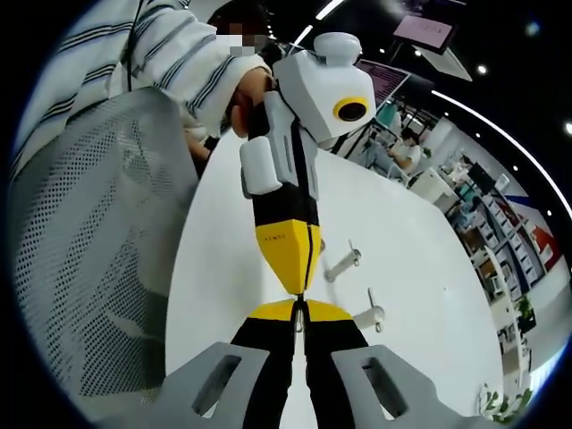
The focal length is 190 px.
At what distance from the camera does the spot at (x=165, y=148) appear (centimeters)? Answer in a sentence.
The spot at (x=165, y=148) has a depth from the camera of 18.9cm.
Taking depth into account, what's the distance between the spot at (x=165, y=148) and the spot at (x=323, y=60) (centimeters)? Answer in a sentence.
As the crow flies, the spot at (x=165, y=148) to the spot at (x=323, y=60) is 20.7cm.
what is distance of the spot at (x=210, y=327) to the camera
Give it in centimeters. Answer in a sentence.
Seen from the camera, the spot at (x=210, y=327) lies at a depth of 14.8cm.
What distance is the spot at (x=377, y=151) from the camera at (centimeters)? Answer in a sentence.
In this image, the depth of the spot at (x=377, y=151) is roughly 192.2cm.
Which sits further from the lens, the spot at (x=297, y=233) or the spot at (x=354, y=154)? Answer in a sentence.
When the spot at (x=354, y=154) and the spot at (x=297, y=233) are compared by camera distance, the farther is the spot at (x=354, y=154).
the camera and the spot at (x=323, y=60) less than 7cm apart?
No
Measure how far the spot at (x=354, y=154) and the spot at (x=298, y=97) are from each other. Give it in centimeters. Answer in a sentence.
The distance of the spot at (x=354, y=154) from the spot at (x=298, y=97) is about 221.3cm.
